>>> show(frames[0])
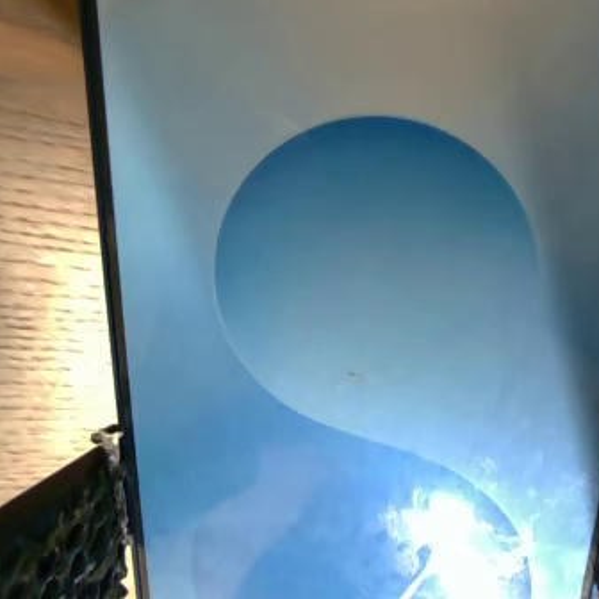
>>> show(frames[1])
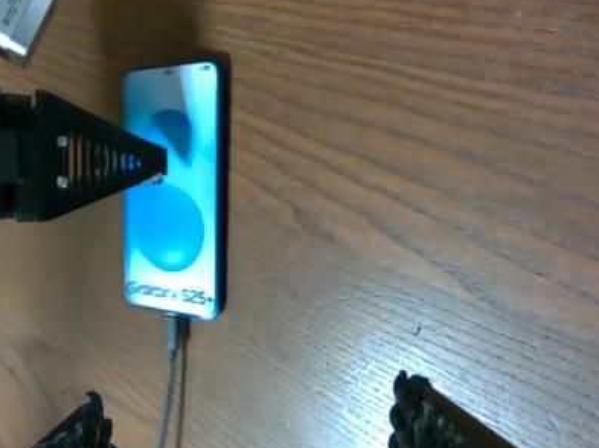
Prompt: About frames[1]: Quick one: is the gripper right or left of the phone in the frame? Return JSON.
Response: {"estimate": "right"}

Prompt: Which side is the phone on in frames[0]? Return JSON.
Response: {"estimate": "right"}

